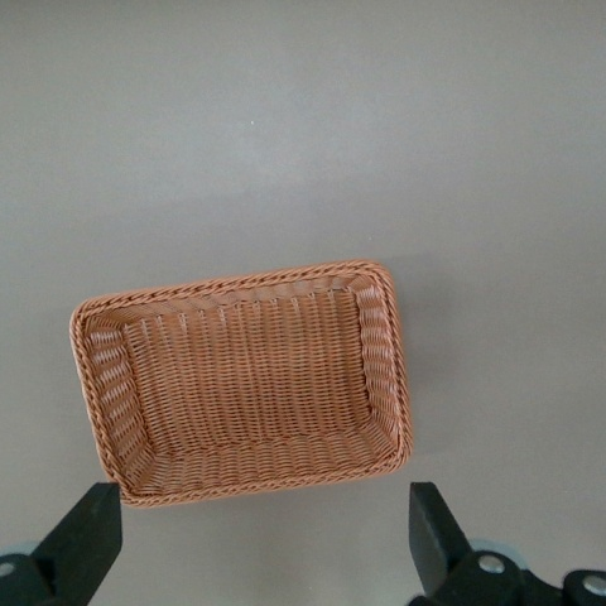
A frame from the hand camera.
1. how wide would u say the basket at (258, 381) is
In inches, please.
Measured across, the basket at (258, 381) comes to 9.3 in.
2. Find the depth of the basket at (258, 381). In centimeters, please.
The basket at (258, 381) is at a depth of 57.9 cm.
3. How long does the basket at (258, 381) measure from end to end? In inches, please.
The maximum extent of the basket at (258, 381) is roughly 13.5 in.
